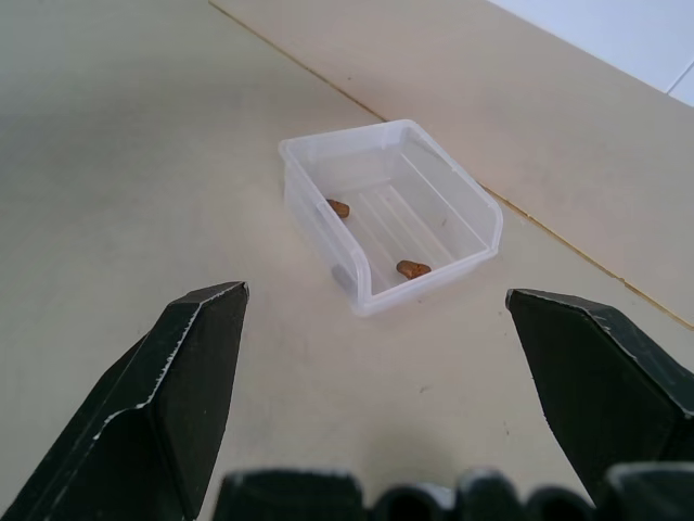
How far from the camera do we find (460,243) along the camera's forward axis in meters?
0.285

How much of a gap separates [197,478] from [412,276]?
0.200 meters

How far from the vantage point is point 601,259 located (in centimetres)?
32.1

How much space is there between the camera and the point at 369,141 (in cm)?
28.6

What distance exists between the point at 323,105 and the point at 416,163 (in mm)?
114

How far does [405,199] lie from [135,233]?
182 mm

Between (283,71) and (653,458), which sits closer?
(653,458)

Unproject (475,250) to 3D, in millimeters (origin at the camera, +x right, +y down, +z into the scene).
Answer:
(84, -4, 272)

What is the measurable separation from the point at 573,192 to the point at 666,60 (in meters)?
0.355

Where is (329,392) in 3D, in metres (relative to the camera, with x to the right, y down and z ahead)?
(-0.006, 0.066, 0.210)

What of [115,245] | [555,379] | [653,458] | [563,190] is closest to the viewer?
[653,458]

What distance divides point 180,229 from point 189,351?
20.1cm

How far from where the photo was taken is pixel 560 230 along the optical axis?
13.08 inches

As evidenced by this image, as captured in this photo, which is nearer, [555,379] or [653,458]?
[653,458]

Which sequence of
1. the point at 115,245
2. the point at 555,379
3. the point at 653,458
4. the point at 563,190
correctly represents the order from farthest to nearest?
1. the point at 563,190
2. the point at 115,245
3. the point at 555,379
4. the point at 653,458

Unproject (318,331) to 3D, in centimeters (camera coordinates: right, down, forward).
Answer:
(-1.3, 4.0, 23.0)

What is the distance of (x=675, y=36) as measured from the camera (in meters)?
0.544

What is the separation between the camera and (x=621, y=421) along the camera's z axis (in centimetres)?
6.6

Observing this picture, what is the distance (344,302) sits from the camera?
24.6cm

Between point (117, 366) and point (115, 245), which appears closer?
point (117, 366)

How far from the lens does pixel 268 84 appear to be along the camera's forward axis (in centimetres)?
37.4

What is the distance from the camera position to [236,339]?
0.097 m

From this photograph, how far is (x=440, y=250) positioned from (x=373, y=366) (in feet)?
0.338
